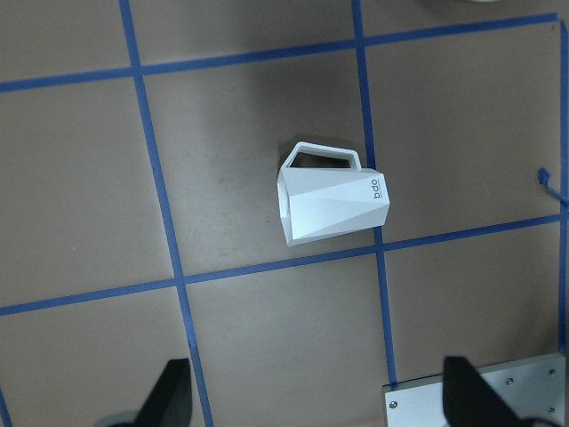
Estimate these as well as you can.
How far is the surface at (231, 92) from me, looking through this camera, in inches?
17.5 in
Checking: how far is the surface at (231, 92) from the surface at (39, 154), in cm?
21.5 cm
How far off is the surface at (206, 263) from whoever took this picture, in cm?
48.2 cm
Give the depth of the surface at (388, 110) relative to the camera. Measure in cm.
46.7 cm
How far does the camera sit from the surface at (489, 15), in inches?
18.0 in
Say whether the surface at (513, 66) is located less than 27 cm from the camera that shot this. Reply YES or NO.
NO
